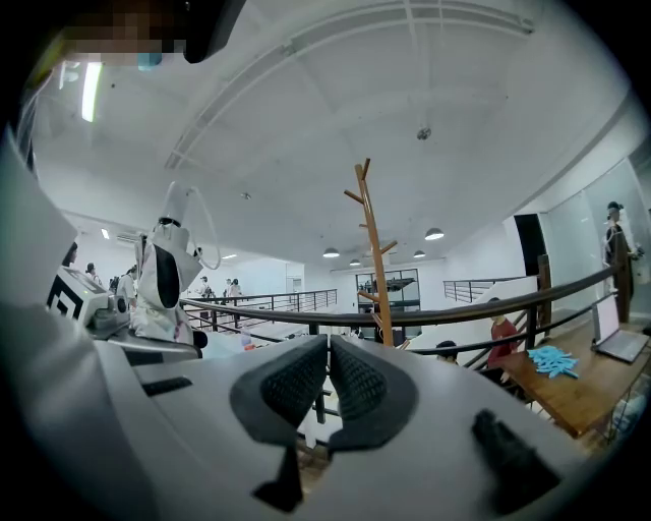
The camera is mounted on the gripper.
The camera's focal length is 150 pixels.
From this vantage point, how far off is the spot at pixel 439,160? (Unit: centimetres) 244.5 centimetres
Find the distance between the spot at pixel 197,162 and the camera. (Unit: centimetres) 223.1 centimetres
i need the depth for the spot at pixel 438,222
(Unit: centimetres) 459.8 centimetres
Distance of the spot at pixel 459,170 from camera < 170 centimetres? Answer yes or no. no
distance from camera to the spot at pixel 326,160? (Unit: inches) 109.5 inches
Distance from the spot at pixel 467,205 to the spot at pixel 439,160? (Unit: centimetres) 222.1 centimetres
